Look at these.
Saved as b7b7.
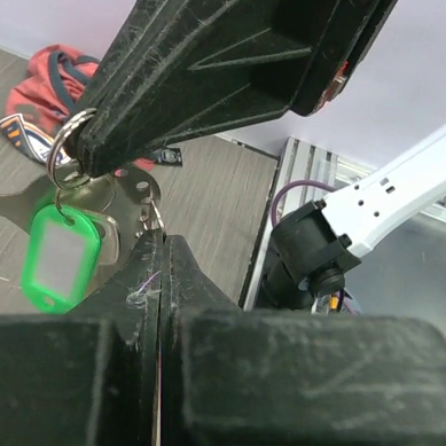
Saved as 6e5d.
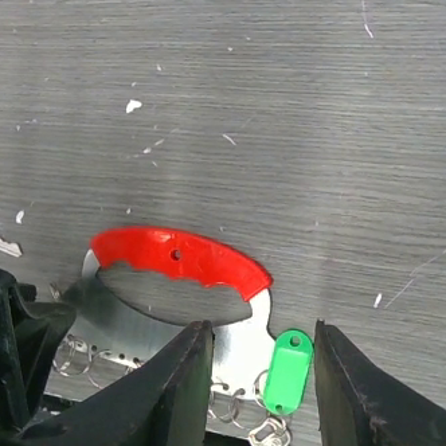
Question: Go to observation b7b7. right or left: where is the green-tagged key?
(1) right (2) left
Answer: 2

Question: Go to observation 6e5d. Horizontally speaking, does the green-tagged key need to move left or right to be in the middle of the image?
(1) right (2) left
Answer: 2

